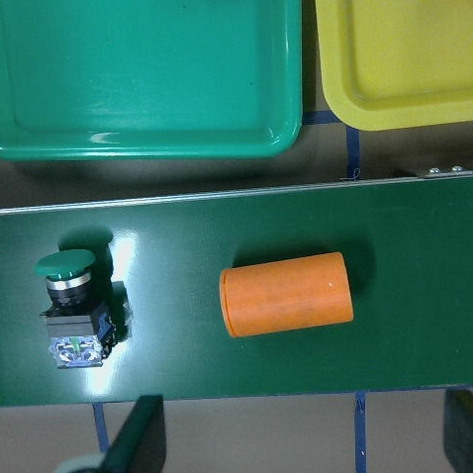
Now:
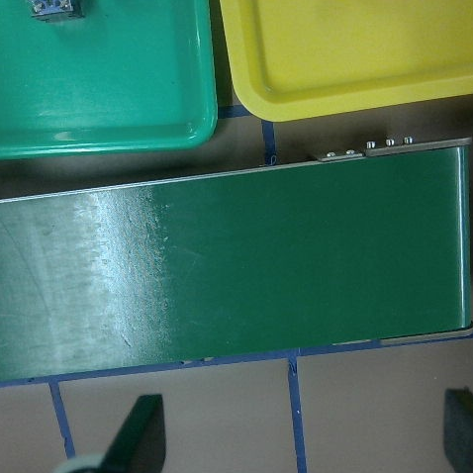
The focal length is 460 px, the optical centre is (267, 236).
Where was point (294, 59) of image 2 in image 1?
[388, 63]
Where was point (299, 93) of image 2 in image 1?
[392, 100]
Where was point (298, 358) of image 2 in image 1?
[367, 394]
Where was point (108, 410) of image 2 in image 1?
hidden
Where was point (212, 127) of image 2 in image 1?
[294, 134]
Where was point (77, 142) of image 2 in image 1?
[142, 145]
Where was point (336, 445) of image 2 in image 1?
out of view
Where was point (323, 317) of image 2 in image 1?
[411, 354]
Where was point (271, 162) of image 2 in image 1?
[354, 176]
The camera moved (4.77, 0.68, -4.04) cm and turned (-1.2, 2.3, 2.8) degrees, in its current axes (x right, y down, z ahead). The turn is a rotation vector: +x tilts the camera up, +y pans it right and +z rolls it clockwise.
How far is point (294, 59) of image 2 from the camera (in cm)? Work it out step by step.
Match in image 1: (388, 63)
Lens distortion: small
With the camera's turn undone = (388, 63) rotated by (1.2, -2.3, -2.8) degrees = (361, 48)
Parallax in x = 361 - 294 = 67 px
Pixels from centre = 361 - 267 = 94 px
Depth = (focal length * move right - pixels from centre * move ahead) / parallax = (460 * 4.77 - 94 * (-4.04)) / 67 = (2194.2 - (-379.76)) / 67 = 2573.96 / 67 = 38.4 cm
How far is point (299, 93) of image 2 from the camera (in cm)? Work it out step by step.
Match in image 1: (392, 100)
Lens distortion: small
With the camera's turn undone = (392, 100) rotated by (1.2, -2.3, -2.8) degrees = (366, 85)
Parallax in x = 366 - 299 = 67 px
Pixels from centre = 366 - 267 = 99 px
Depth = (focal length * move right - pixels from centre * move ahead) / parallax = (460 * 4.77 - 99 * (-4.04)) / 67 = (2194.2 - (-399.96)) / 67 = 2594.16 / 67 = 38.7 cm
